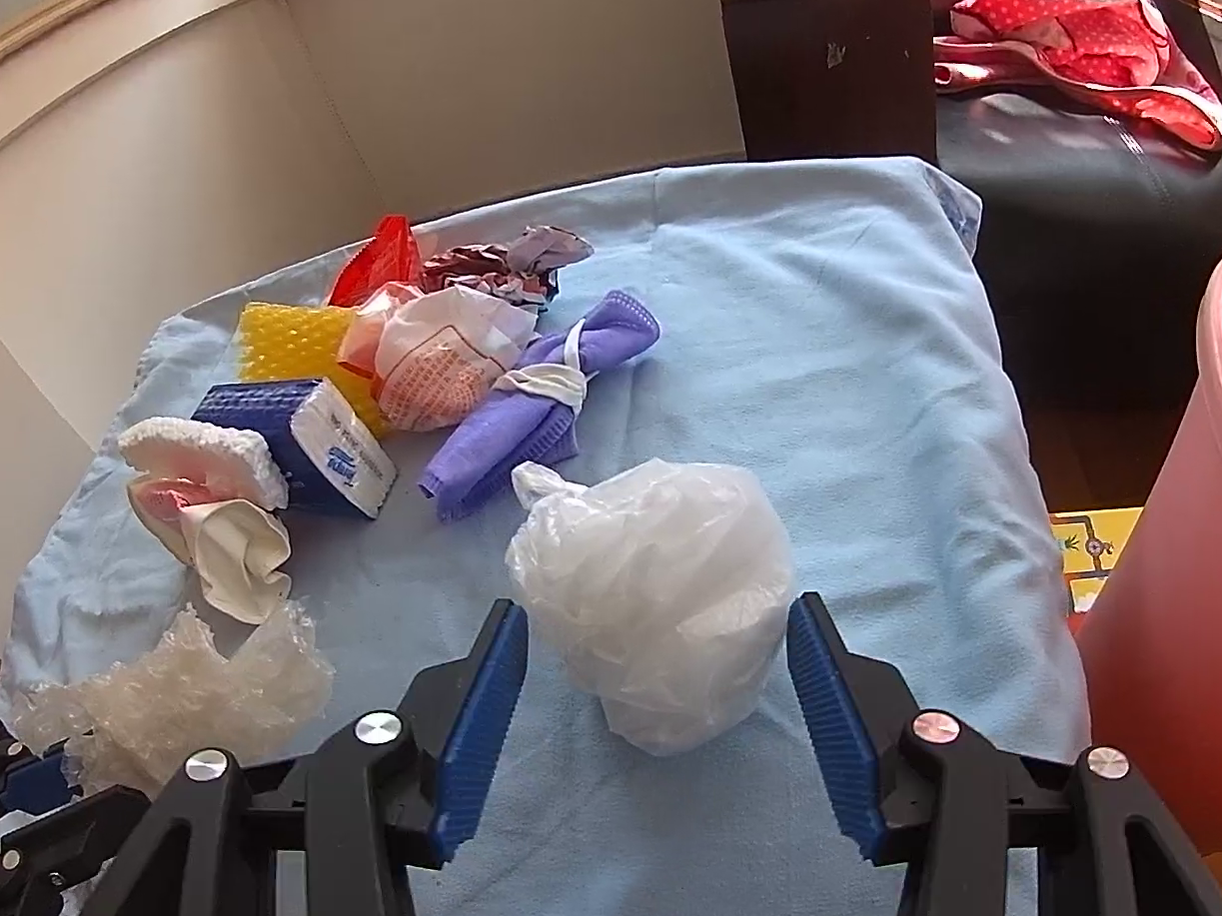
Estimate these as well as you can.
> Which object has the greater depth, the purple cloth or the scrunched white plastic bag @ (655, 574)?
1) the scrunched white plastic bag
2) the purple cloth
2
> Width across the scrunched white plastic bag @ (655, 574), please.
1) 79 mm
2) 124 mm
3) 193 mm
4) 51 mm
4
> Depth estimate for the bubble wrap @ (245, 691), please.
1) 70 mm
2) 113 mm
2
